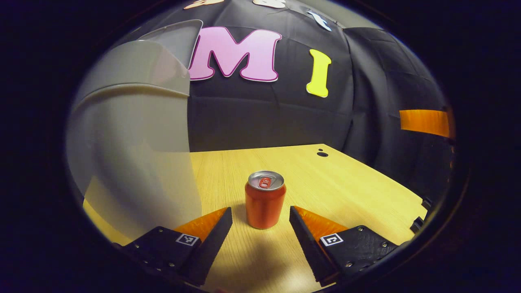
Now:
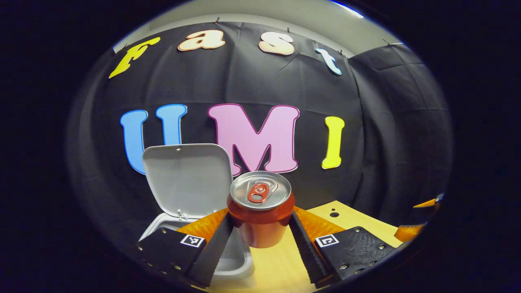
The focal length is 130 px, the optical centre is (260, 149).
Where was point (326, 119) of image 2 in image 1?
[311, 50]
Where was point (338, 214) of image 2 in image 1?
[326, 154]
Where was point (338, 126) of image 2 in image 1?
[324, 61]
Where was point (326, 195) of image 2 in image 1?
[311, 131]
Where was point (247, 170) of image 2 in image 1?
[222, 74]
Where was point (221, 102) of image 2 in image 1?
[209, 26]
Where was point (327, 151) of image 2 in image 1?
[312, 76]
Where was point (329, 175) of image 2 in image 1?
[315, 109]
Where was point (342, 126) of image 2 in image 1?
[329, 63]
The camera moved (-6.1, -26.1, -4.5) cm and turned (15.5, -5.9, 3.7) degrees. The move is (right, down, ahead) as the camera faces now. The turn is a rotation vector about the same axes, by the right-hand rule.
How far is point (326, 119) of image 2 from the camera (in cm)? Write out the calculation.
In image 1: (311, 50)
Lens distortion: too large to triangulate
Estimated depth ≈ 56.4 cm
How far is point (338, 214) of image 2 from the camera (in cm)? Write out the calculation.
In image 1: (326, 154)
Lens distortion: too large to triangulate
Estimated depth ≈ 55.6 cm
